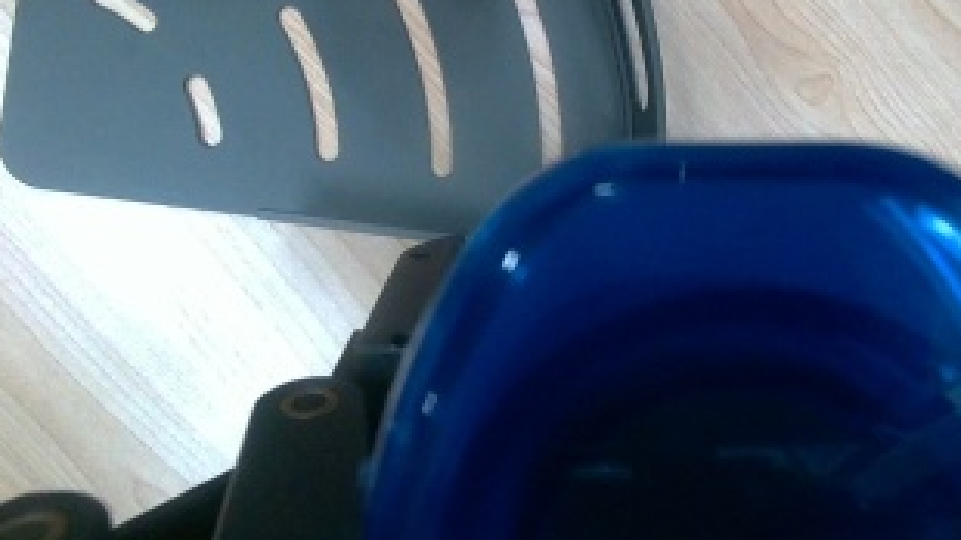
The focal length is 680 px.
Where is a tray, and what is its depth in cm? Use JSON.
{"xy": [94, 94], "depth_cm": 23.2}
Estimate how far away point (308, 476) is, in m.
0.07
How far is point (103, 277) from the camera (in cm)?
23.6
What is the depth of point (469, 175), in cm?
24.1
